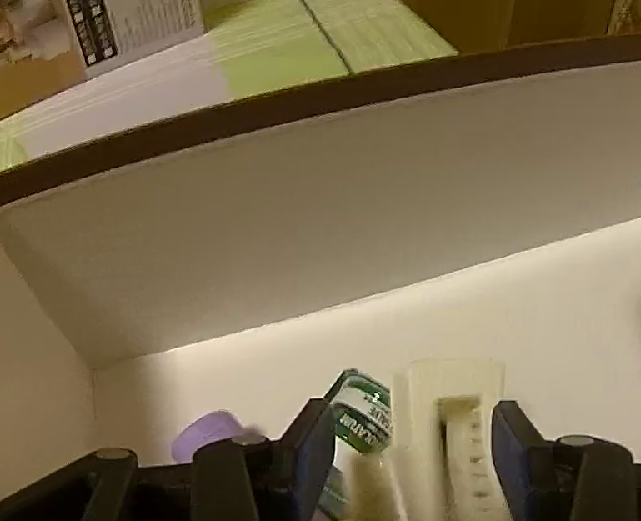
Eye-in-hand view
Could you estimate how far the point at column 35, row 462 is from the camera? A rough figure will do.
Approximately 18 centimetres.
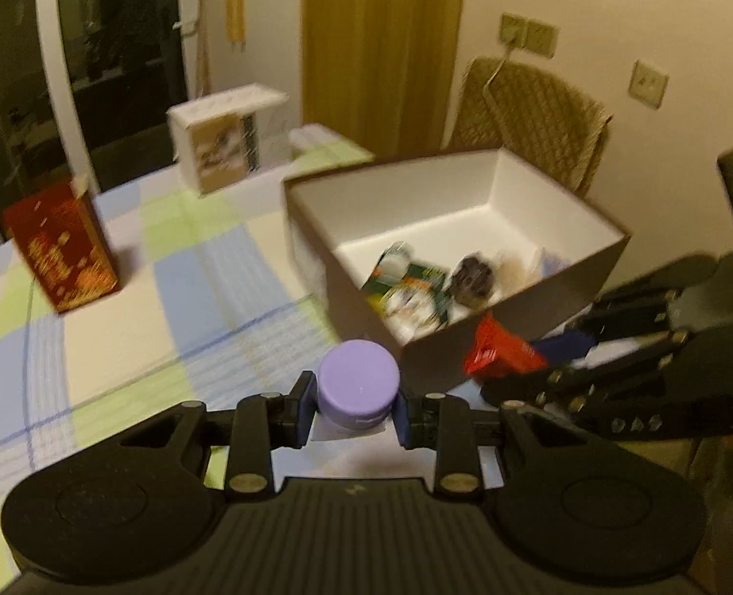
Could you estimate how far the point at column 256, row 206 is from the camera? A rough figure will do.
Approximately 54 centimetres.
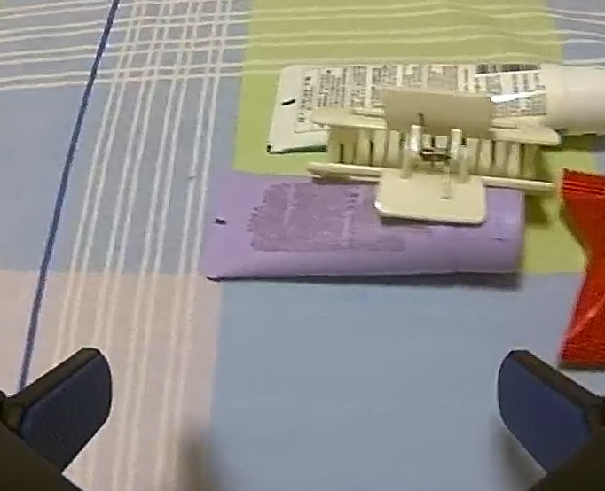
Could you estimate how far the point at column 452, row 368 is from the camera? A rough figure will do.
Approximately 22 centimetres.
